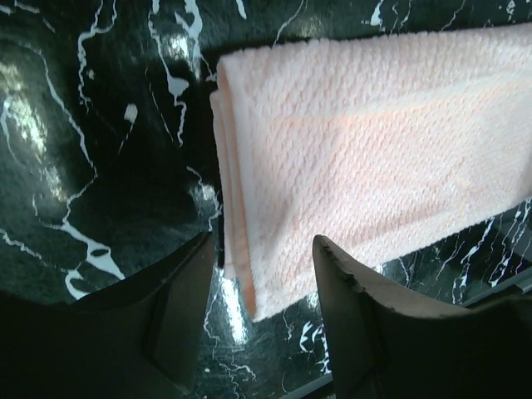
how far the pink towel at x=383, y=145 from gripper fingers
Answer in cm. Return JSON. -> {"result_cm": 8.0}
